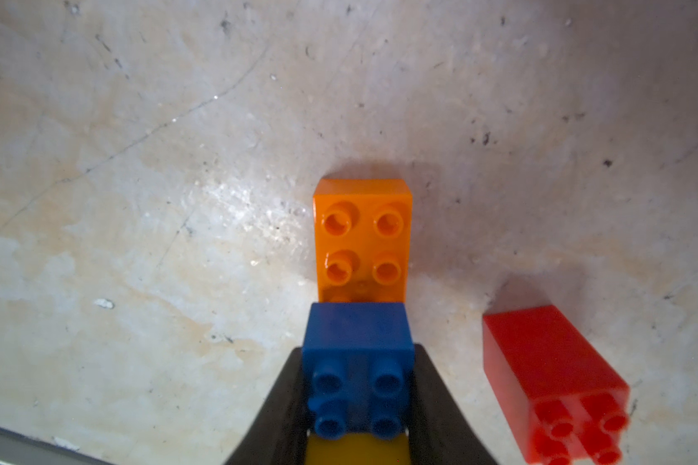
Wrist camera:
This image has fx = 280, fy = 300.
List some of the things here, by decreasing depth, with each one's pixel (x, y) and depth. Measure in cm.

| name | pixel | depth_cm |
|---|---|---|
| orange toy brick | [362, 227] | 8.9 |
| red toy brick | [561, 402] | 8.8 |

